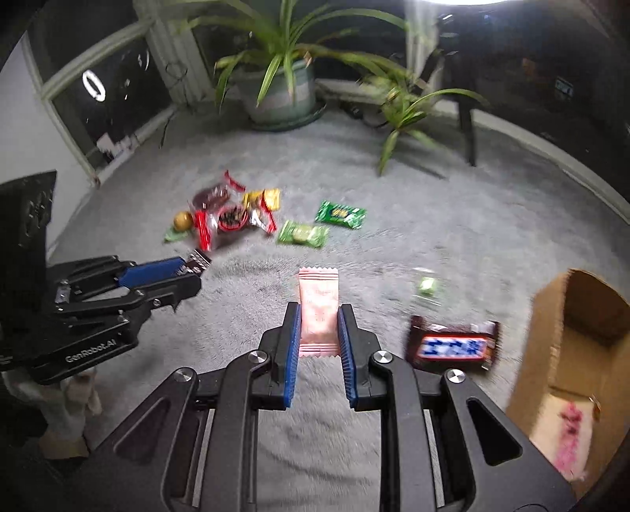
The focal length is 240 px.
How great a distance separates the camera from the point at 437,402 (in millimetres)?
62

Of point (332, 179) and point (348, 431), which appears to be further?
point (332, 179)

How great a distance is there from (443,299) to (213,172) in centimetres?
36.0

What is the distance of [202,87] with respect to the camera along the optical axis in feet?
2.03

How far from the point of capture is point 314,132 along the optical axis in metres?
0.36

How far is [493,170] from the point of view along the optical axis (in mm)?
264

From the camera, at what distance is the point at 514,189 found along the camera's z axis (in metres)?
0.24

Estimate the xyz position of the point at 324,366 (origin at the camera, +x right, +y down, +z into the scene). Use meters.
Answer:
(0.006, 0.093, 0.176)

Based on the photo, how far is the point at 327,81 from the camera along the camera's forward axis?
17.76 inches

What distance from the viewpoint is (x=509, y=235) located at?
0.683ft

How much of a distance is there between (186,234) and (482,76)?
54.5cm

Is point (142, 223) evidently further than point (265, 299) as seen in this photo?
Yes

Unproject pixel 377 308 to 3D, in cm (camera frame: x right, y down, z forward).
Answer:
(5.1, 5.0, 19.7)

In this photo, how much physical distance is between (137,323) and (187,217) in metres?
0.20

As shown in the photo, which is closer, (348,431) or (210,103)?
(348,431)

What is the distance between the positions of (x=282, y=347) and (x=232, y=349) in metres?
0.14

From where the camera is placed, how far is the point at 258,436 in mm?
149
